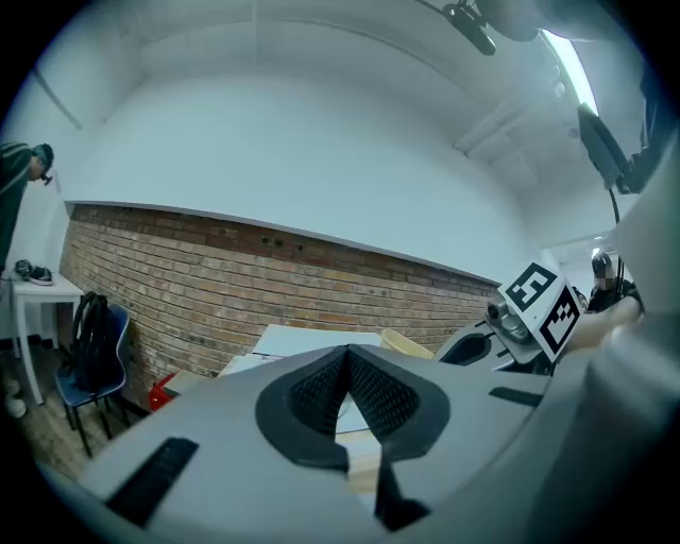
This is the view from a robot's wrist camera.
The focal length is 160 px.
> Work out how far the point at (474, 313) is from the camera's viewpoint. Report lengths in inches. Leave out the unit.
47.7
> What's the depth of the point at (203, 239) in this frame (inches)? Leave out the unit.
27.4
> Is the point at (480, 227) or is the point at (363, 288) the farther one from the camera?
point at (480, 227)
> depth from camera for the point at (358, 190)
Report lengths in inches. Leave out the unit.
32.5
